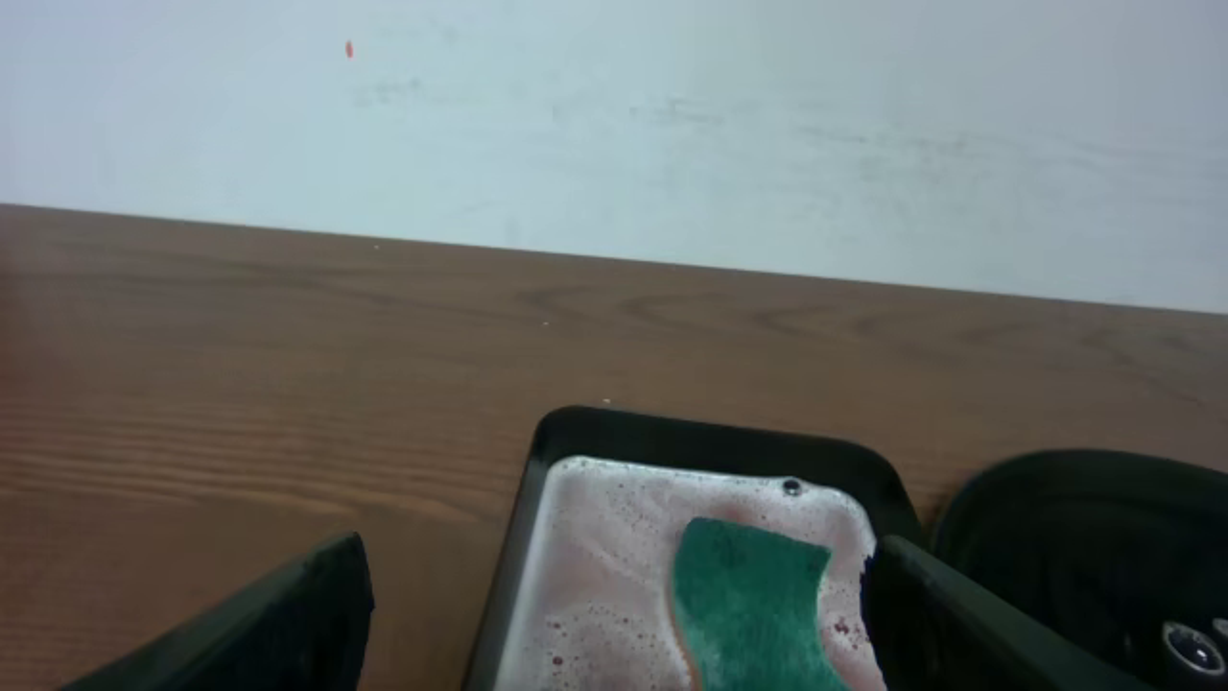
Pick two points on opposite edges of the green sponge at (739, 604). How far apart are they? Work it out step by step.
Real size ≈ 5.8 cm
Edge pixels: (676, 604), (816, 604)
Size in pixels = 816 − 676 = 140 px
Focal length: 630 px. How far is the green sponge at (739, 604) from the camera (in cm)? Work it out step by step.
Distance = focal length × real size / size in pixels = 630 × 5.8 / 140 = 26.1 cm
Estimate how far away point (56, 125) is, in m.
0.52
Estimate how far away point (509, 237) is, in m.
0.60
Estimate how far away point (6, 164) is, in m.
0.53
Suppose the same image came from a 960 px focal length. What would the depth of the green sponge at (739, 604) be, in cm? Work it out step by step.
Distance = focal length × real size / size in pixels = 960 × 5.8 / 140 = 39.8 cm
